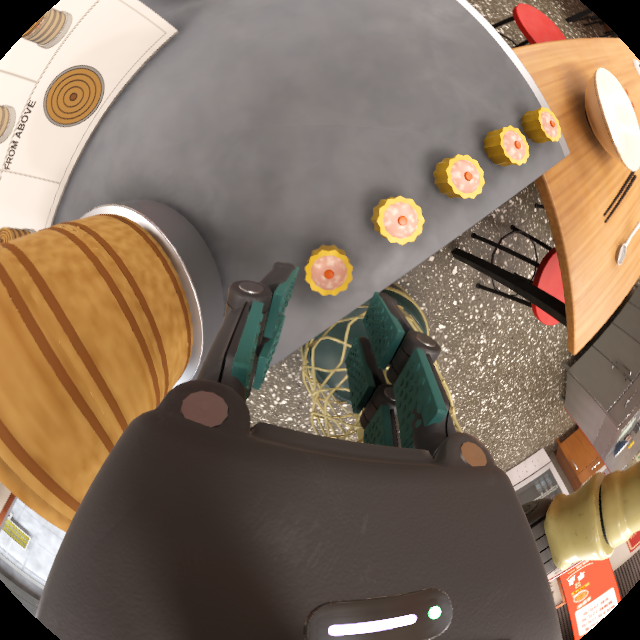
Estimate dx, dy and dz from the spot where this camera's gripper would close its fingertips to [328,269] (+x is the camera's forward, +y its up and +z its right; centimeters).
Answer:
(4.4, 4.2, 0.4)

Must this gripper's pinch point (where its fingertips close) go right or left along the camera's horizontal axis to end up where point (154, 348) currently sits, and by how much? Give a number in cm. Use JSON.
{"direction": "left", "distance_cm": 10.0}

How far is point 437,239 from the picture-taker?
0.19 meters

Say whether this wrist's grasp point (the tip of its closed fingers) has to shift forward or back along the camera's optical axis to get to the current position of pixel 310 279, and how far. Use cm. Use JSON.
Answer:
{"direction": "forward", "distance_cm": 5.1}

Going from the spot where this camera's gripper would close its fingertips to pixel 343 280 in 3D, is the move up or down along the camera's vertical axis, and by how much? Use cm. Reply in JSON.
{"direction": "up", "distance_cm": 3.5}

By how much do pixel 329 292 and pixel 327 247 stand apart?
3.6 centimetres

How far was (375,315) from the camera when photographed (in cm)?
12.4

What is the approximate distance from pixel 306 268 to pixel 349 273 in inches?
1.23

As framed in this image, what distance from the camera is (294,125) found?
151 mm

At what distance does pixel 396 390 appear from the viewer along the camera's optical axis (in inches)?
3.47

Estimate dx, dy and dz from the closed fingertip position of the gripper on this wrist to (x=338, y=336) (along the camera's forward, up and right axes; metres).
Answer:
(0.807, -0.056, 0.068)

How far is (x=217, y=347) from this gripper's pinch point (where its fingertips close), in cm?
7.5

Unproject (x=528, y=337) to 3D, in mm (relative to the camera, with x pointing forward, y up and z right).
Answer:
(1180, -111, 1319)

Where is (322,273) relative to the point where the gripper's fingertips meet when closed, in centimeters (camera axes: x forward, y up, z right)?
(4.6, 4.0, 0.0)

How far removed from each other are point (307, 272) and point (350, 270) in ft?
0.10

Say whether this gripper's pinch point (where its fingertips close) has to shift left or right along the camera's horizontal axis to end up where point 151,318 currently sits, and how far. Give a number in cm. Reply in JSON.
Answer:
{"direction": "left", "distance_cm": 10.0}

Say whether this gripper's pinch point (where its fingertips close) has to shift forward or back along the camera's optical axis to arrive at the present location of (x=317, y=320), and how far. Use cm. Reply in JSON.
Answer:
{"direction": "forward", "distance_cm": 9.7}

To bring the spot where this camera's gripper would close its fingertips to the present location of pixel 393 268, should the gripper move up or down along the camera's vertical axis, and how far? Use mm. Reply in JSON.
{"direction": "up", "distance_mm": 50}

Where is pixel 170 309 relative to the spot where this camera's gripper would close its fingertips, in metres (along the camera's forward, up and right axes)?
(0.014, 0.013, -0.100)

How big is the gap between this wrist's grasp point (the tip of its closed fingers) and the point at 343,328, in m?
0.80
